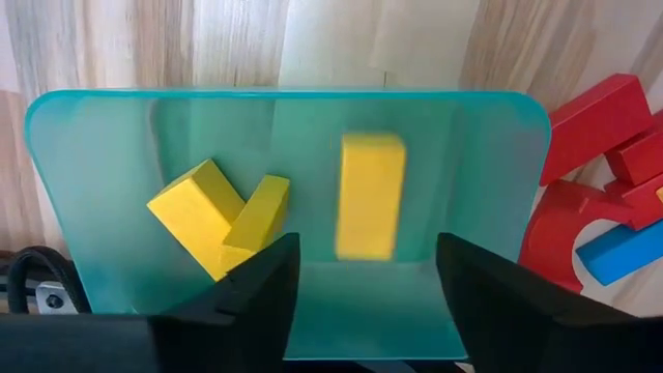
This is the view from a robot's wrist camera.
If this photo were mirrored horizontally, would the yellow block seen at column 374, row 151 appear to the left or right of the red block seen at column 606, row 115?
Right
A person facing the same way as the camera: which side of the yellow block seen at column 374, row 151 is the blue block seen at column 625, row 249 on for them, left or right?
Right
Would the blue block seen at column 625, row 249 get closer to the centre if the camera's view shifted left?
No
